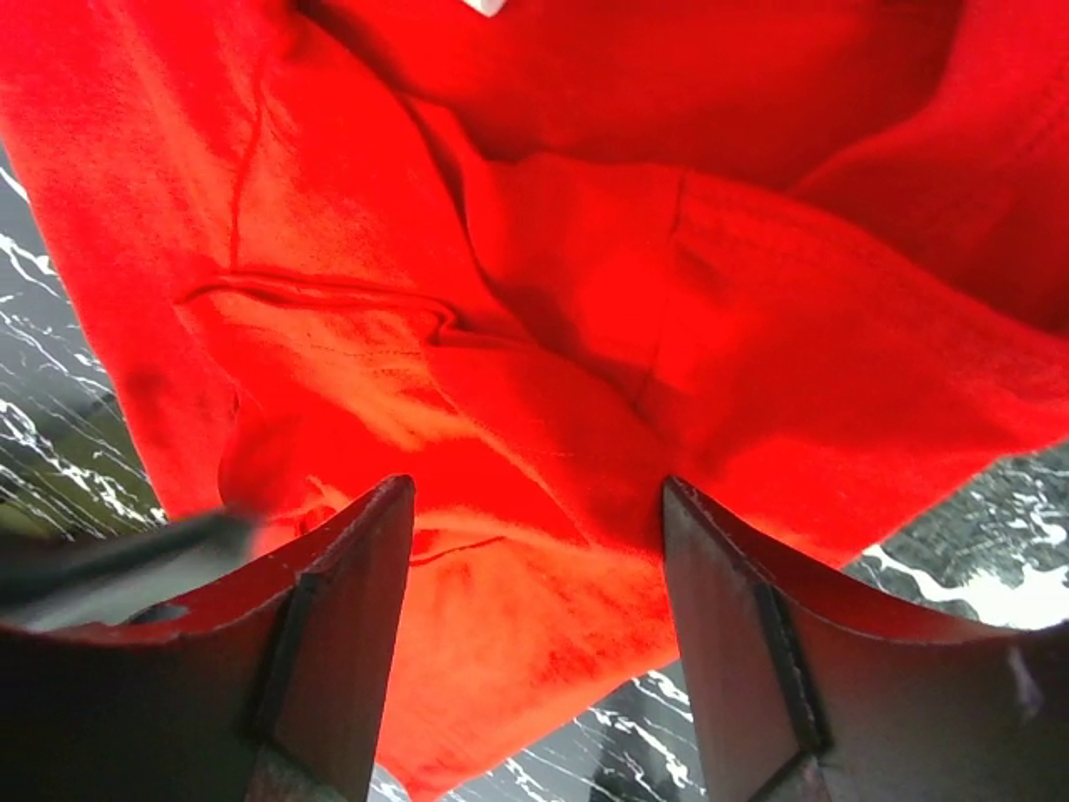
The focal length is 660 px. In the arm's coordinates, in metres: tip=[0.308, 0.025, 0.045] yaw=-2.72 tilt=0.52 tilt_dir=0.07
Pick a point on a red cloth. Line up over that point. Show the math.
Red cloth: at (543, 258)
Where the gripper would land: (546, 475)
Gap right in the image ≈ -0.011 m
Gap up in the image ≈ 0.043 m
Image right, in the arm's axes = (cos(yaw), sin(yaw)) = (cos(-2.72), sin(-2.72)) = (-0.912, -0.409)
Image up, in the arm's axes = (-sin(yaw), cos(yaw)) = (0.409, -0.912)
Move = gap right * image right + gap up * image up = -0.011 * (-0.912, -0.409) + 0.043 * (0.409, -0.912) = (0.028, -0.035) m
Target = tip + move = (0.308, 0.025) + (0.028, -0.035) = (0.336, -0.010) m
Distance to move = sqrt(0.028^2 + (-0.035)^2) = 0.045 m
Lined up already (within 0.02 m)? 0.045 >= 0.02, so no
